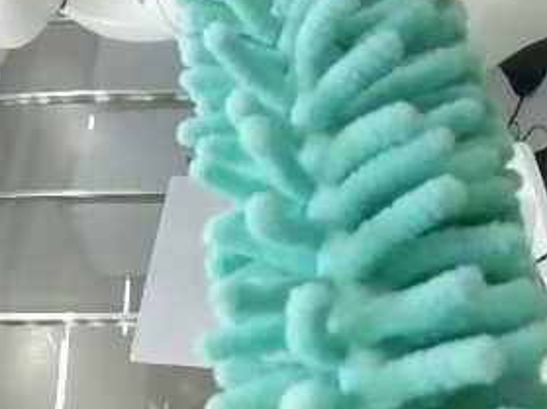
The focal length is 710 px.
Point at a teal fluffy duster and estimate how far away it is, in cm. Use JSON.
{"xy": [383, 310], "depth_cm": 10.4}
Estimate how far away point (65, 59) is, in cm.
308.9
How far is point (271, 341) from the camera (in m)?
0.115
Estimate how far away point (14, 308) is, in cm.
255.0
